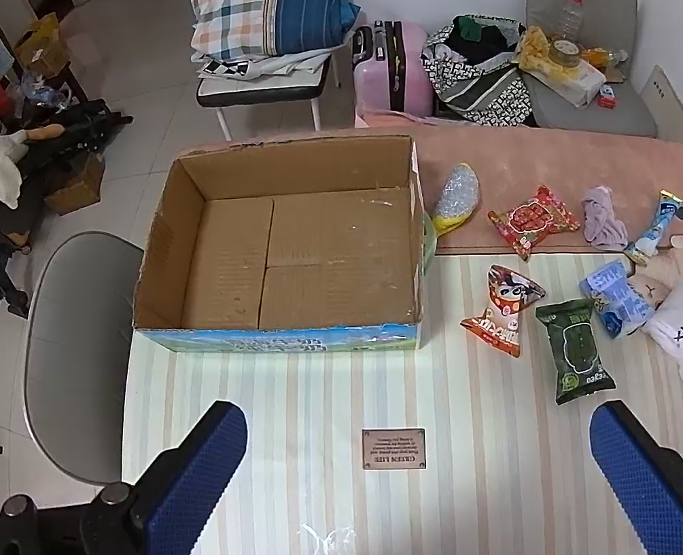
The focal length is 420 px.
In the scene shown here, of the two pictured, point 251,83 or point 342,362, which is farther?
point 251,83

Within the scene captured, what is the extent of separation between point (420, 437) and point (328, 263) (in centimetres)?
25.4

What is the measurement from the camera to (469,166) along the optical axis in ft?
1.988

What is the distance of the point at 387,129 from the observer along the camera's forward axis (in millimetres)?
659

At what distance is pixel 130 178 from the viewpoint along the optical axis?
169.9cm

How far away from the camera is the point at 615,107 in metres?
0.983

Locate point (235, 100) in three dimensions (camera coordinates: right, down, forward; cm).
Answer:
(-35.7, -55.6, 122.4)

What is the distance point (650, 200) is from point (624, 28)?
0.874 meters

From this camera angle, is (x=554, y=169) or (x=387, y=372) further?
(x=554, y=169)

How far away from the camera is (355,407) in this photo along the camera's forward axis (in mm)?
487

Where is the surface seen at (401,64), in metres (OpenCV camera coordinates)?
(0.148, -0.604, 1.062)

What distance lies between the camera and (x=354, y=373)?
1.655 feet

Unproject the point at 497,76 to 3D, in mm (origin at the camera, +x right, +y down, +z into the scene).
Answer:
(447, -614, 1090)

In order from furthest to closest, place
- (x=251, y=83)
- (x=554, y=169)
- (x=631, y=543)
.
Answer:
(x=251, y=83) → (x=554, y=169) → (x=631, y=543)

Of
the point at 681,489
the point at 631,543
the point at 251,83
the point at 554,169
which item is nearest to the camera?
the point at 681,489

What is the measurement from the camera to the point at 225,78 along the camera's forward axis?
1206 millimetres

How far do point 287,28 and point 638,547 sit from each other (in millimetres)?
1420

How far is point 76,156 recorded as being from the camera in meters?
1.665

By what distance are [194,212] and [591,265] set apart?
58.9 centimetres

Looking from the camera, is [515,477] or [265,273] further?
[265,273]

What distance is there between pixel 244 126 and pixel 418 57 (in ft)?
2.989

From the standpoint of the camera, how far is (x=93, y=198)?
5.469ft

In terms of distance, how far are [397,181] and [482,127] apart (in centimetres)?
19.7
